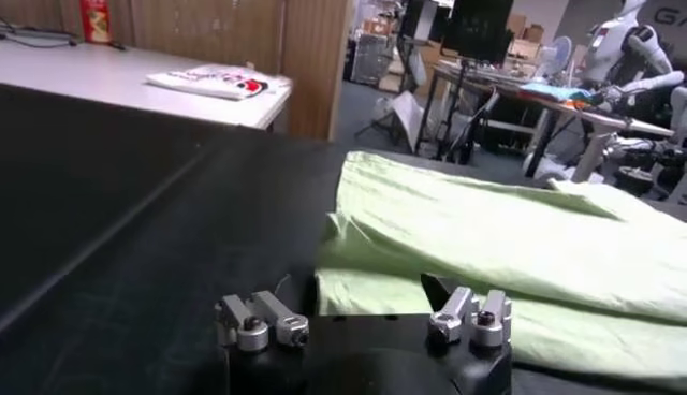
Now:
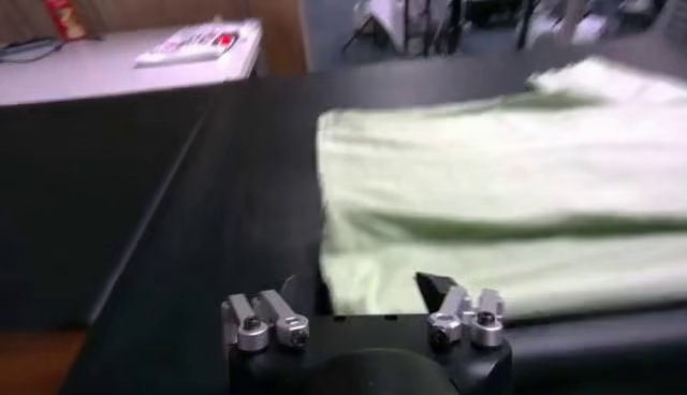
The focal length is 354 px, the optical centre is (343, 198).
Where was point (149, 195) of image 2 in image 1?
[70, 247]
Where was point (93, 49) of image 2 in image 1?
[112, 57]
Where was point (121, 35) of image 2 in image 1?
[147, 53]
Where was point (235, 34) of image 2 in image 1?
[264, 84]
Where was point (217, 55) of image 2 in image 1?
[239, 97]
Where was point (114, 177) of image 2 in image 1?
[36, 203]
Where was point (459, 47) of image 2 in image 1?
[470, 162]
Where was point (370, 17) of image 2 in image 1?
[391, 113]
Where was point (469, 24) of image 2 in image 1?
[478, 145]
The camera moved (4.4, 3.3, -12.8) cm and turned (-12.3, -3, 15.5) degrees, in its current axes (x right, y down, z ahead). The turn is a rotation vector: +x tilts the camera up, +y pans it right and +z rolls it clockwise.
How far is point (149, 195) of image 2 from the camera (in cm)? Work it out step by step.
Same point in image 1: (70, 247)
Lens distortion: small
Corrected for the turn = (70, 247) rotated by (12.3, 3, -15.5) degrees = (116, 236)
Shift in y = 236 − 195 = 41 px
Pixels from centre = 236 − 198 = 38 px
Depth = (focal length × move down − pixels from centre × move ahead) / shift = (354 × 3.3 − 38 × (-12.8)) / 41 = (1168.2 − (-486.4)) / 41 = 1654.6 / 41 = 40.4 cm
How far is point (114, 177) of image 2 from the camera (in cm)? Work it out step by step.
Same point in image 1: (36, 203)
Lens distortion: small
Corrected for the turn = (36, 203) rotated by (12.3, 3, -15.5) degrees = (70, 205)
Shift in x = 70 − 114 = -44 px
Pixels from centre = 70 − 343 = -273 px
Depth = (focal length × move right − pixels from centre × move ahead) / shift = (354 × 4.4 − (-273) × (-12.8)) / (-44) = (1557.6 − 3494.4) / (-44) = -1936.8 / (-44) = 44.0 cm
